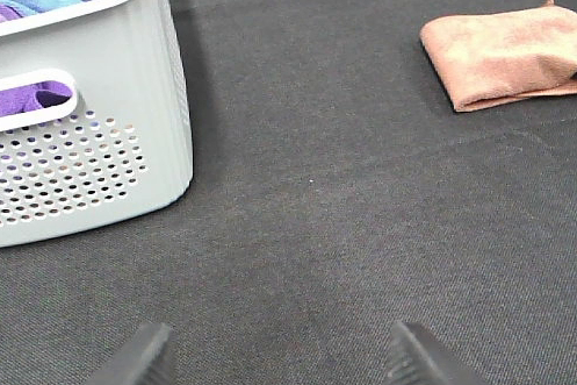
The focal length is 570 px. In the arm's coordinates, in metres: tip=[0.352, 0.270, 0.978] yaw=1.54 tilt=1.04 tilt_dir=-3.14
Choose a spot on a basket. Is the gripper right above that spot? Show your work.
Basket: pixel (93, 161)
Going straight down, the gripper lands: below the image
Offset right in the image ≈ -0.136 m
Offset up in the image ≈ 0.232 m
Image right, in the arm's axes = (cos(yaw), sin(yaw)) = (cos(1.54), sin(1.54)) = (0.031, 1.000)
Image up, in the arm's axes = (-sin(yaw), cos(yaw)) = (-1.000, 0.031)
Move = offset right × image right + offset up × image up = -0.136 × (0.031, 1.000) + 0.232 × (-1.000, 0.031) = (-0.236, -0.129) m
Target = tip + move = (0.352, 0.270) + (-0.236, -0.129) = (0.116, 0.141) m
Distance to move = √((-0.236)² + (-0.129)²) = 0.269 m
Lined up (within 0.02 m)? 0.269 ≥ 0.02, so no
